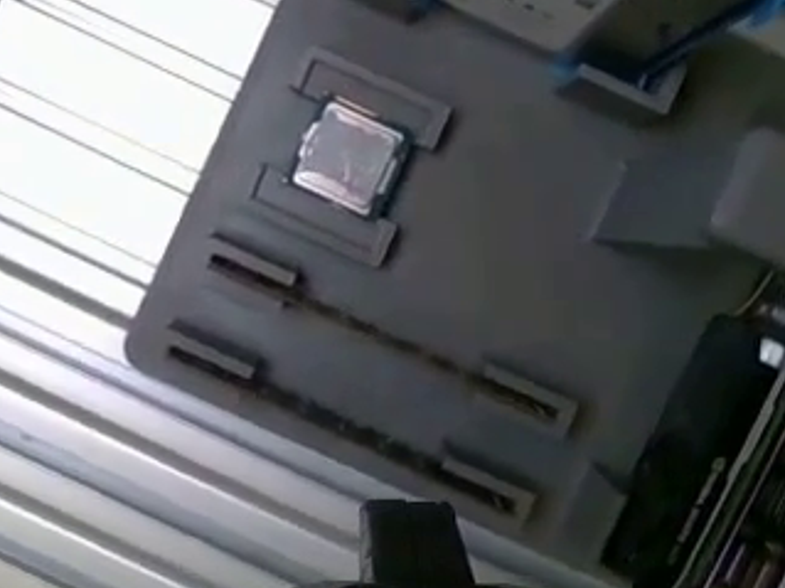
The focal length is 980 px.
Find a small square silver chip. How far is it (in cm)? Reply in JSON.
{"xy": [350, 153], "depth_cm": 35.0}
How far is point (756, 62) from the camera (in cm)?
36.6
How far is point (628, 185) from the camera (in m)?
0.349
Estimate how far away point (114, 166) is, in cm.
36.9
